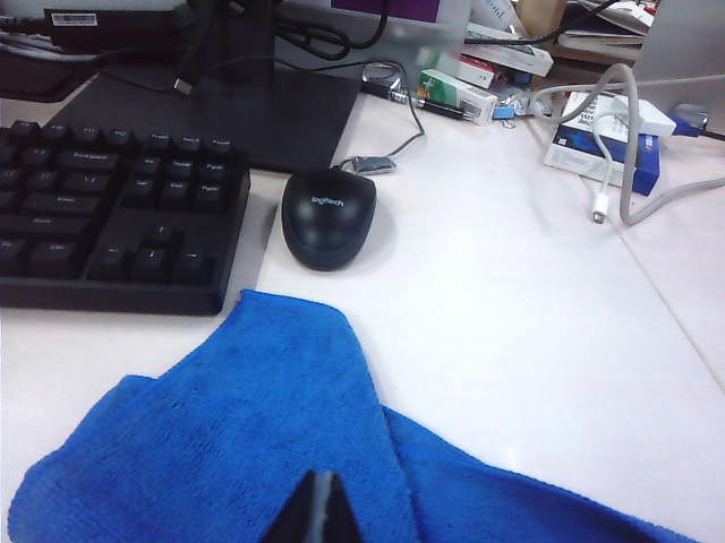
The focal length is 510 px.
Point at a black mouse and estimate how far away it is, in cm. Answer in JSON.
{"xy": [329, 204], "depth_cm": 31.9}
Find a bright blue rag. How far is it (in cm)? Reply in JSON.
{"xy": [195, 453], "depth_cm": 20.2}
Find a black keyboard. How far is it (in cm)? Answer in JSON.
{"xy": [121, 221], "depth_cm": 28.8}
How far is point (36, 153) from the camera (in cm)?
30.7
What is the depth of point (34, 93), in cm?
45.8
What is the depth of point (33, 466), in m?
0.175
